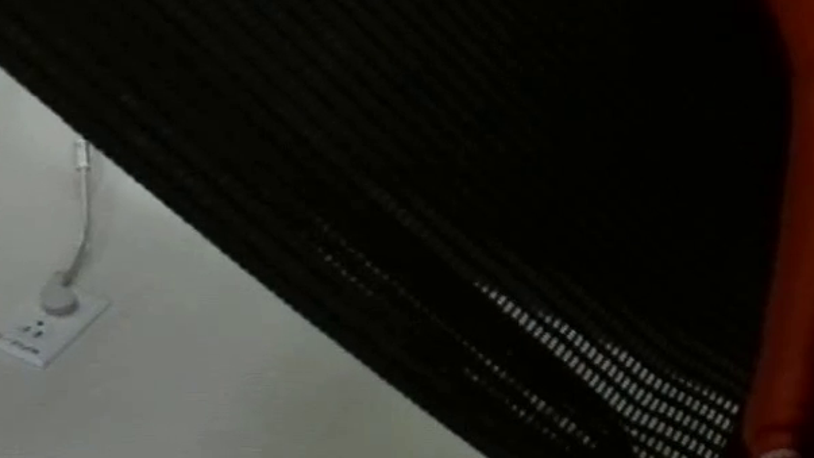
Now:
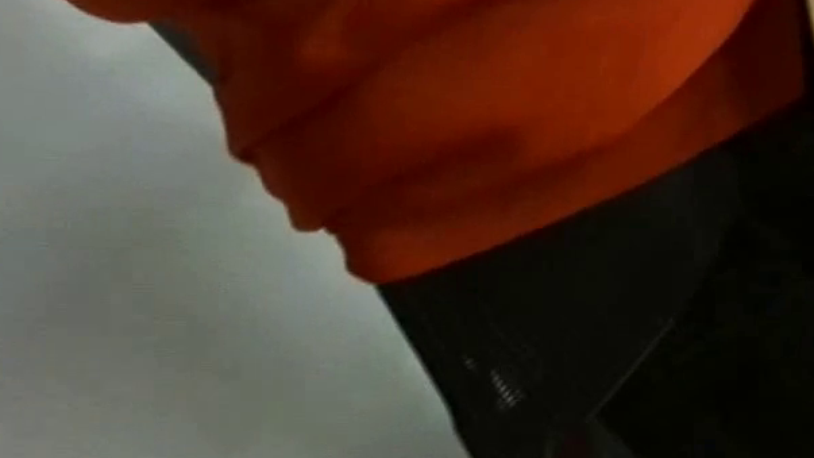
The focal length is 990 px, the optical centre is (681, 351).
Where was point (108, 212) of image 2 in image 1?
[311, 393]
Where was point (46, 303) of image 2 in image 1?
out of view
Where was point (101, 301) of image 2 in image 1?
out of view
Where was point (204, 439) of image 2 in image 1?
out of view
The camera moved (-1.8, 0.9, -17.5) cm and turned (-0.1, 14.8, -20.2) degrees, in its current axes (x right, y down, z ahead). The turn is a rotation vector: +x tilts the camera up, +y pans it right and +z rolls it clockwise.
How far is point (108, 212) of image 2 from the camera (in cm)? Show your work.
Match in image 1: (311, 393)
Lens distortion: small
Corrected for the turn = (311, 393) rotated by (0.1, -14.8, 20.2) degrees = (-4, 199)
Disparity in x = -4 - 108 = -112 px
Pixels from centre = -4 - 681 = -685 px
Depth = (focal length * move right - pixels from centre * move ahead) / disparity = (990 * (-1.8) - (-685) * (-17.5)) / (-112) = (-1782 - 11987.5) / (-112) = -13769.5 / (-112) = 122.9 cm
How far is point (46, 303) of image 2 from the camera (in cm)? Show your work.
Match in image 1: out of view, so can't triangulate
Depth by eye ≈ 110.8 cm
